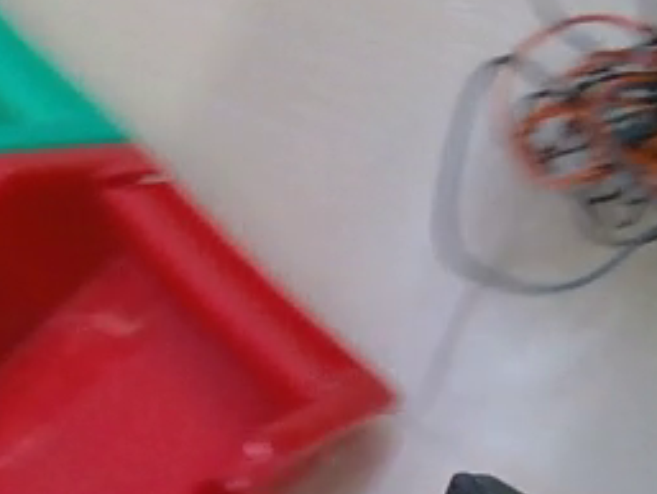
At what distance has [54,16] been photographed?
38.5 cm

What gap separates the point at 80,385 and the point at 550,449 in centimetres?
15.0

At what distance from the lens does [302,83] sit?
0.36 m

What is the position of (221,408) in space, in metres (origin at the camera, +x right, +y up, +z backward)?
(-0.034, -0.051, -0.314)

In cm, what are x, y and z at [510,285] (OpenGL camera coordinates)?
(5.6, -1.3, -32.4)

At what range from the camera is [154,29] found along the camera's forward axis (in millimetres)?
376

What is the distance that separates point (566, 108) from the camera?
0.33 meters

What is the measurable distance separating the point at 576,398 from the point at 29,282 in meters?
0.17

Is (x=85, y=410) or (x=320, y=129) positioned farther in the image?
(x=320, y=129)

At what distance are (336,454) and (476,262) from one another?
0.08 meters

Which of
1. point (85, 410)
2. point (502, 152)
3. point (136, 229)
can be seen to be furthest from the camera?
point (502, 152)

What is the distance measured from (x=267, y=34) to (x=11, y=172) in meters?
0.13

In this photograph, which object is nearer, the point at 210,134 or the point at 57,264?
the point at 57,264

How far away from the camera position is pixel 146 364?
32.2 cm

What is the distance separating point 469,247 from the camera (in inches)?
13.00

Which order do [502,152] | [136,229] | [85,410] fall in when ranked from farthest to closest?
1. [502,152]
2. [85,410]
3. [136,229]

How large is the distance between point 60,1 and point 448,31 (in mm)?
146

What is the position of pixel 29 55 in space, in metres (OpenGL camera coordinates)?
(-0.101, 0.064, -0.338)

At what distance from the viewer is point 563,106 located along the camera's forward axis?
0.33 meters

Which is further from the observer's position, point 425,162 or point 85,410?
point 425,162

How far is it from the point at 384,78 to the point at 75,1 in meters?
0.12

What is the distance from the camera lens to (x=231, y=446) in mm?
309

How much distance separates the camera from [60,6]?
38.6 cm
